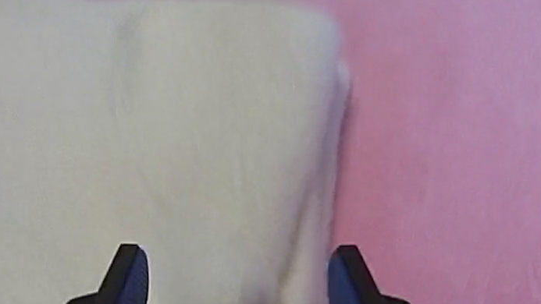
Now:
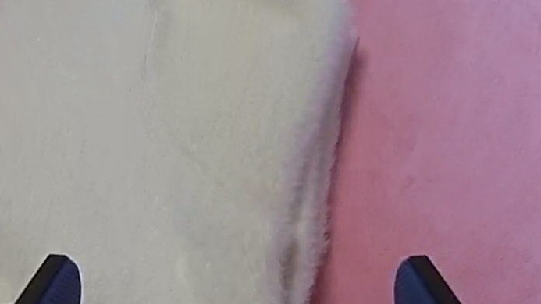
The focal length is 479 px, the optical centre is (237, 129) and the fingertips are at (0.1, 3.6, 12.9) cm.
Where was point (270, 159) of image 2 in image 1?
[257, 199]
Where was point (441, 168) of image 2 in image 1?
[453, 215]
